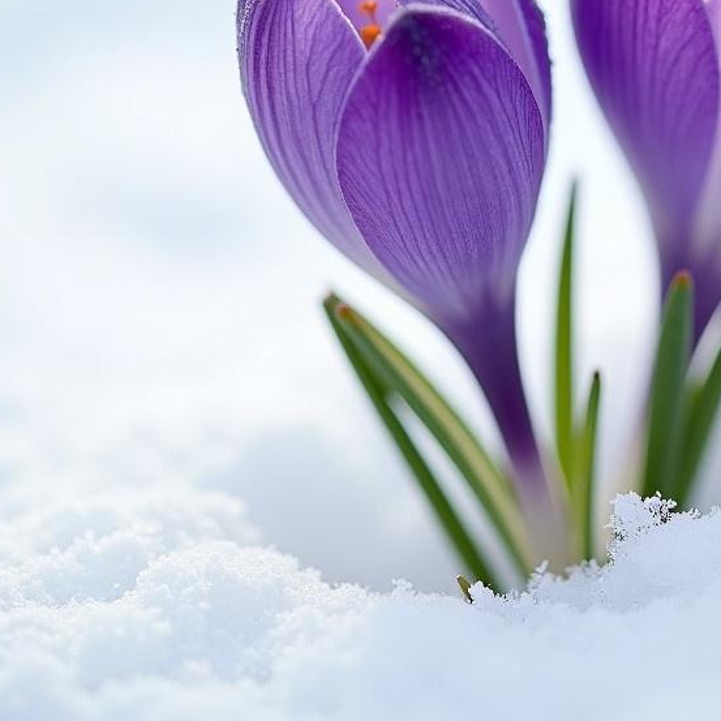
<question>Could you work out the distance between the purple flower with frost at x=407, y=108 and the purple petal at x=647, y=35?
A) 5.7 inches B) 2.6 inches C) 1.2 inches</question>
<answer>C)</answer>
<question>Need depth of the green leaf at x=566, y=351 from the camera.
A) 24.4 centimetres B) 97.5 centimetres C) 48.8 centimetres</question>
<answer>A)</answer>
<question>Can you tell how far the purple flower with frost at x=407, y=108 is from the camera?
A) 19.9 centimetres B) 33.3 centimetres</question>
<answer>A)</answer>
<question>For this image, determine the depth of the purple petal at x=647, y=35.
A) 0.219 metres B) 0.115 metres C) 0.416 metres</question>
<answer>A)</answer>
